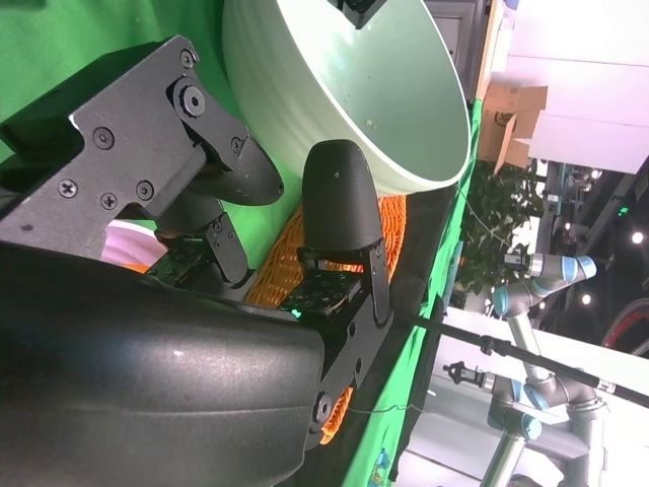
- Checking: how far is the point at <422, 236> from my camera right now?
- 108.4 centimeters
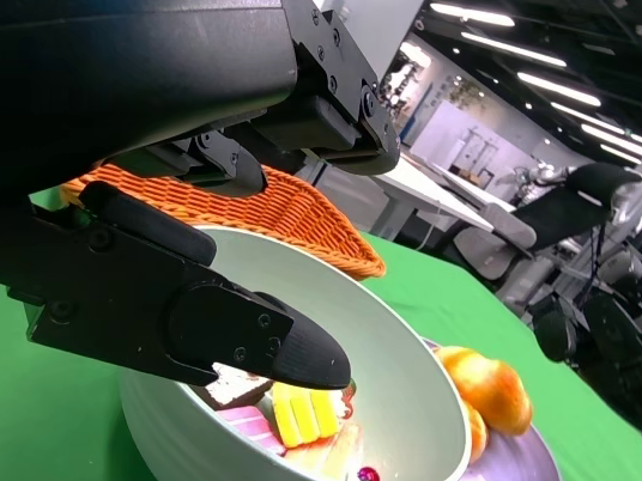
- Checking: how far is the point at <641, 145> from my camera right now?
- 503.6 centimeters
